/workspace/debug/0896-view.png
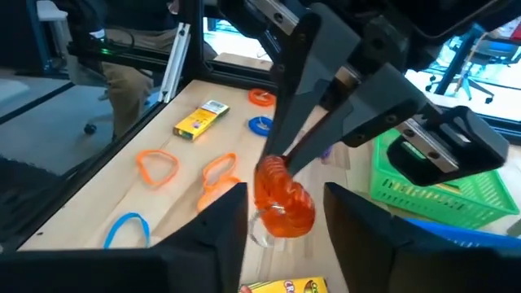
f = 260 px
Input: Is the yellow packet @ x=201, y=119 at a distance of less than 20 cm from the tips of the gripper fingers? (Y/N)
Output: N
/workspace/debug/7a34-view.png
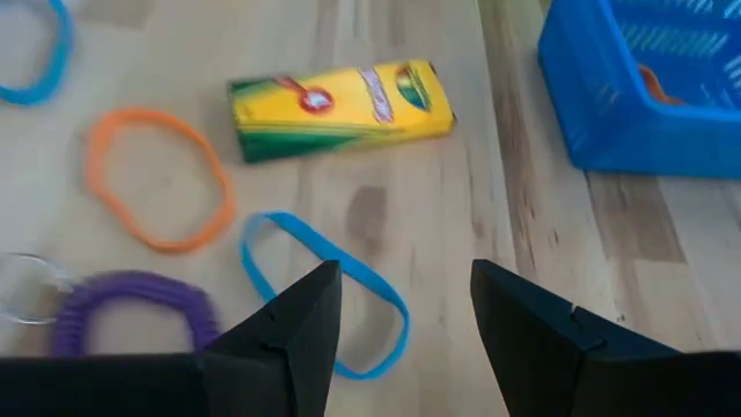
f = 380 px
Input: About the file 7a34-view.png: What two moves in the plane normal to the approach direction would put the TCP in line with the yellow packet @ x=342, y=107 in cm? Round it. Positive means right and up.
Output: [-3, 4]
